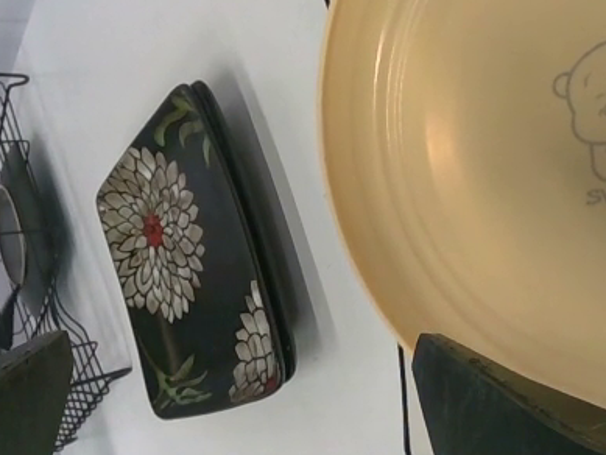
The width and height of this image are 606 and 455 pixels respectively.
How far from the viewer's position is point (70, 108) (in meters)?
0.609

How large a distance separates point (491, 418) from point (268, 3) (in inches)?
11.37

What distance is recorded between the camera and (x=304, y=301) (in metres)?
0.355

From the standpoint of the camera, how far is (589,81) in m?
0.186

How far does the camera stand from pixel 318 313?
0.348 meters

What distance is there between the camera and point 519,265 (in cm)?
21.2

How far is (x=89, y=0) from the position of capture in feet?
1.756

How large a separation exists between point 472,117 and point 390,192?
0.136 feet

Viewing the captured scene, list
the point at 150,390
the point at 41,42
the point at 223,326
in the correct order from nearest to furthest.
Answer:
the point at 223,326 < the point at 150,390 < the point at 41,42

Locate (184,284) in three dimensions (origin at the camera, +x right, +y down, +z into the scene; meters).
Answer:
(-0.086, 0.041, 0.437)

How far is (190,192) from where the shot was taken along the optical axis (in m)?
0.401

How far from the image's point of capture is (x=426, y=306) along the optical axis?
9.01 inches

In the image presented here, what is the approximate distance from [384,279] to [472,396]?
0.123 meters

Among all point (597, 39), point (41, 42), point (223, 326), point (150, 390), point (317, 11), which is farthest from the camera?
point (41, 42)

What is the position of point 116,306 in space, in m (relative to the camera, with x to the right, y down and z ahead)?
(-0.186, 0.078, 0.590)

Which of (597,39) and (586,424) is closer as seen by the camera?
(586,424)

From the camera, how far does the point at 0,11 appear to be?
0.687 m

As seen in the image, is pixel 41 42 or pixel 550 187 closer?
pixel 550 187

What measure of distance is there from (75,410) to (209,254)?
45.2cm

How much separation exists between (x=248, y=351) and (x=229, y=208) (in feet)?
0.288

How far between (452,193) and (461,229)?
0.013 meters

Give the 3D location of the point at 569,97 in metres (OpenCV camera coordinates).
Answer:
(0.080, -0.039, 0.191)

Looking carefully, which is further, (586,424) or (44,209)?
(44,209)
